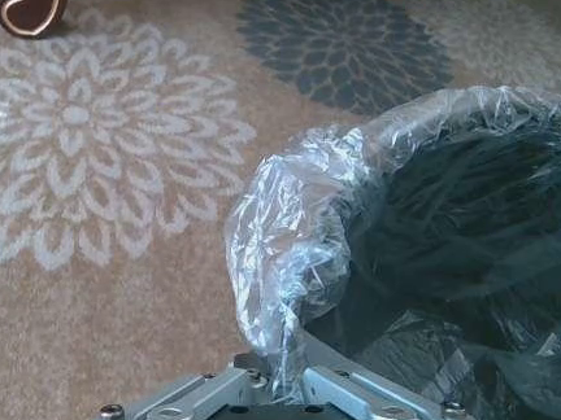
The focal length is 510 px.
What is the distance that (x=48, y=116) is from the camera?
2.037 feet

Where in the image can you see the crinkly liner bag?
[290,239]

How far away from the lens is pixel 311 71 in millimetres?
816

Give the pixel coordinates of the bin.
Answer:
(496, 289)

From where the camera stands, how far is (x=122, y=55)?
724 mm

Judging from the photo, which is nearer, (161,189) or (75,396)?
(75,396)

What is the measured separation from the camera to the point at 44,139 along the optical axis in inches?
23.48

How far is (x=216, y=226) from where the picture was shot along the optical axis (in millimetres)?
588

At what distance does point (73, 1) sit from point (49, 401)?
1.983ft

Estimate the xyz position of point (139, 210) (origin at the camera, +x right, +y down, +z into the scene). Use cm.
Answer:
(-16.0, 0.1, 57.2)

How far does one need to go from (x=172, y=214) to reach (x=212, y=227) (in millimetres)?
49

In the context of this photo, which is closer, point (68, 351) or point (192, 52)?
point (68, 351)

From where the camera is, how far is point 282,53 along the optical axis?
825mm

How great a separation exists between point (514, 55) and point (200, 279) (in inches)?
31.21

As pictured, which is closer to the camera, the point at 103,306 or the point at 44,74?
the point at 103,306

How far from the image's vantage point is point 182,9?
2.715 ft

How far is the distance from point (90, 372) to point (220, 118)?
1.254ft

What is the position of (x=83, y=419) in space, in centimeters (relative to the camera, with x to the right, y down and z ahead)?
(-17.2, 18.3, 42.2)

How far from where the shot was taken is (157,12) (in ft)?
2.64
